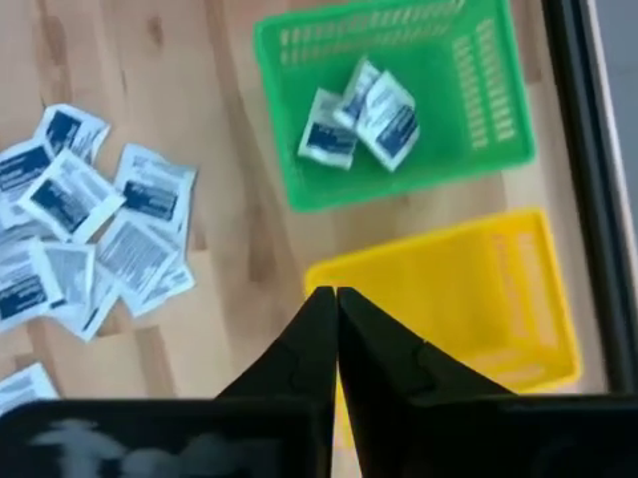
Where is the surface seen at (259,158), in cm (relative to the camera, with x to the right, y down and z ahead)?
(-4.2, -5.6, 30.1)

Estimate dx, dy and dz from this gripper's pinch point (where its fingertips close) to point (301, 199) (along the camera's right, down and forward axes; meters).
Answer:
(-0.017, -0.041, 0.142)

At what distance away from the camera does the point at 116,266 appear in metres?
0.288

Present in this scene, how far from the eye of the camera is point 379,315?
0.287 ft

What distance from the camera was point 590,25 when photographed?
30.9cm

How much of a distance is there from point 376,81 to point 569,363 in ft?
0.723

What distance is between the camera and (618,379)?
0.332 metres

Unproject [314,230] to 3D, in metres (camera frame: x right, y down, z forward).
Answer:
(-0.004, -0.006, 0.309)

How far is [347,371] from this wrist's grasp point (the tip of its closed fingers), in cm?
2.2

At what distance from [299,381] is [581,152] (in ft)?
1.088

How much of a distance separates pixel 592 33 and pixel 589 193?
112 mm

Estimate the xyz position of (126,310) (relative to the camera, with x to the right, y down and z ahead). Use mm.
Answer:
(-133, 49, 294)

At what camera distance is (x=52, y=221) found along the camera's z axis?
0.279 m

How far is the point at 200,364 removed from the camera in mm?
303

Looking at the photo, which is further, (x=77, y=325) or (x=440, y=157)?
(x=440, y=157)

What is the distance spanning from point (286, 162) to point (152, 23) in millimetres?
145

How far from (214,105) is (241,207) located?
73 millimetres

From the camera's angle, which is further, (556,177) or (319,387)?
(556,177)

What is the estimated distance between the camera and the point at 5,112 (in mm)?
279

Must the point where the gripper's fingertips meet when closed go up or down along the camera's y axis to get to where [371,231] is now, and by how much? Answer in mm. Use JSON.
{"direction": "up", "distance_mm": 23}

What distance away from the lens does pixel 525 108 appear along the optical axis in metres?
0.263

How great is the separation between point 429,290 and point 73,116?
0.275m

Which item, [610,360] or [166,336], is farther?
[610,360]

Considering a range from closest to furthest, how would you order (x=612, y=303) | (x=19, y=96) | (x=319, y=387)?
(x=319, y=387) < (x=19, y=96) < (x=612, y=303)

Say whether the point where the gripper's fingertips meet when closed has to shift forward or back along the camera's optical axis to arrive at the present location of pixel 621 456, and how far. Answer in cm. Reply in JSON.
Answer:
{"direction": "back", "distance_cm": 7.2}

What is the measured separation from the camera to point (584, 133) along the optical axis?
1.026 ft

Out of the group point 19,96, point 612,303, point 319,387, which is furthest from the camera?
point 612,303
